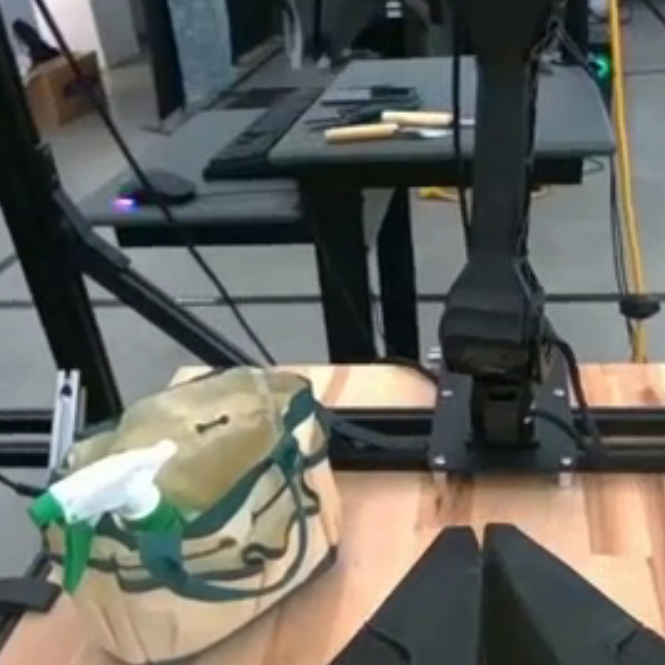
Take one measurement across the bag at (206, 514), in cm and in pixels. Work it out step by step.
Actual size: about 17.0 cm
Endpoints: (90, 561), (328, 466)
Size in the image = sqrt((328 - 90)^2 + (561 - 466)^2) = 256 px
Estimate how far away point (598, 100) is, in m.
1.223
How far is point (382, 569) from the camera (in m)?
0.630
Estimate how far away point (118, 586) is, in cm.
49.7
